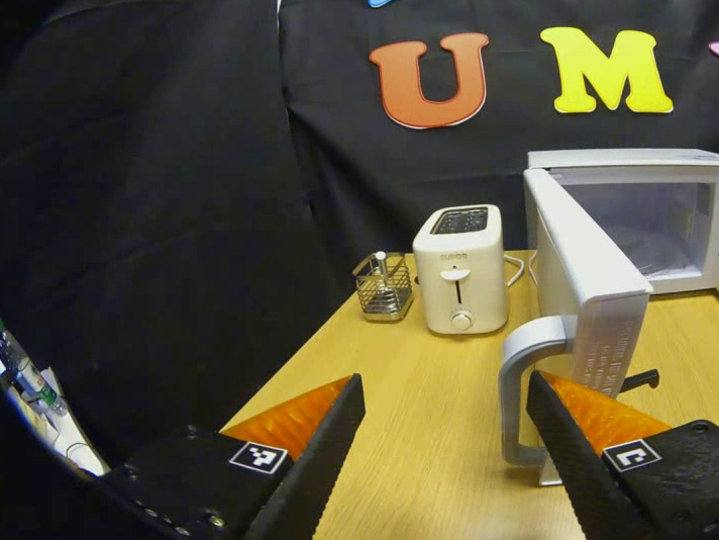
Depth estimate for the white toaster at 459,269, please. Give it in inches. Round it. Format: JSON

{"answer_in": 15}

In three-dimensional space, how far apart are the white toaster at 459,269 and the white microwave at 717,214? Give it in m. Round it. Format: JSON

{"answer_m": 0.40}

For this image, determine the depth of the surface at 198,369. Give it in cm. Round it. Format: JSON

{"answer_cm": 70}

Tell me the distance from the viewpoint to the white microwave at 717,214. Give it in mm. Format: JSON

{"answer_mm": 226}

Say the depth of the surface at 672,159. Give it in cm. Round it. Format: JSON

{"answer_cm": 25}

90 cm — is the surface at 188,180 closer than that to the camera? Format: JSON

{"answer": true}

